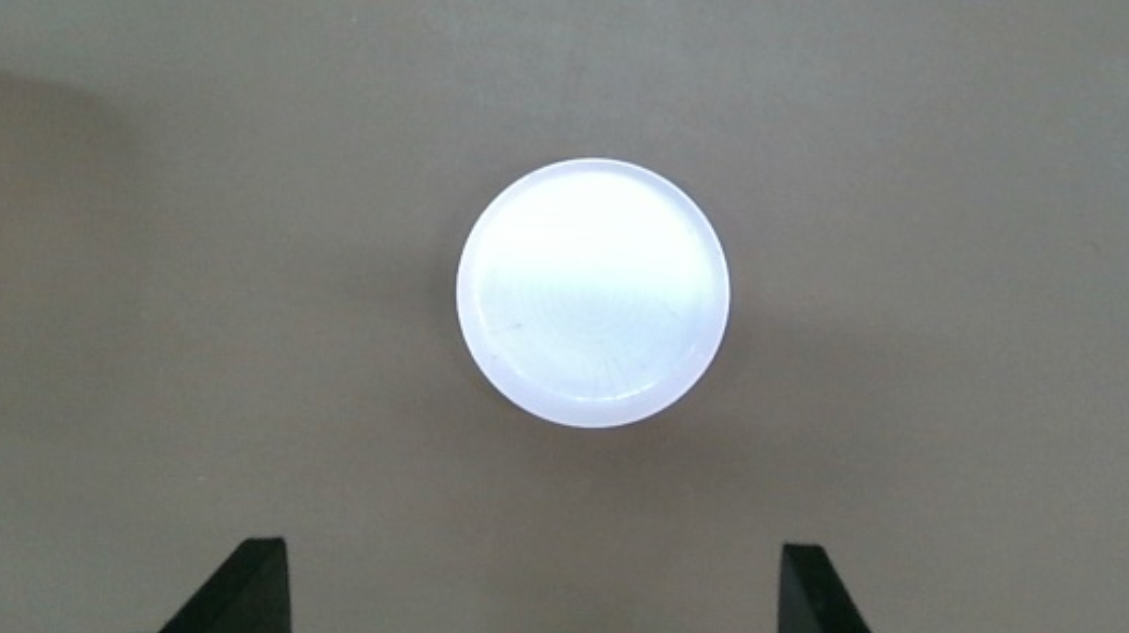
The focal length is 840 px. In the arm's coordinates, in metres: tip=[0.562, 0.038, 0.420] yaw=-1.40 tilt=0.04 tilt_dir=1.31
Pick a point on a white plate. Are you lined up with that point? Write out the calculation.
White plate: pixel (595, 294)
Spot straight below the gripper: (597, 286)
Gap right in the image: about -0.001 m
Gap up in the image: about -0.006 m
Image right, in the arm's axes = (cos(yaw), sin(yaw)) = (cos(-1.40), sin(-1.40)) = (0.170, -0.985)
Image up, in the arm's axes = (-sin(yaw), cos(yaw)) = (0.985, 0.170)
Move = gap right * image right + gap up * image up = -0.001 * (0.170, -0.985) + (-0.006) * (0.985, 0.170) = (-0.006, 0.000) m
Target = tip + move = (0.562, 0.038) + (-0.006, 0.000) = (0.556, 0.038) m
Length of the move = sqrt((-0.006)^2 + 0.000^2) = 0.006 m
Lined up (within 0.02 m)? 0.006 < 0.02, so yes
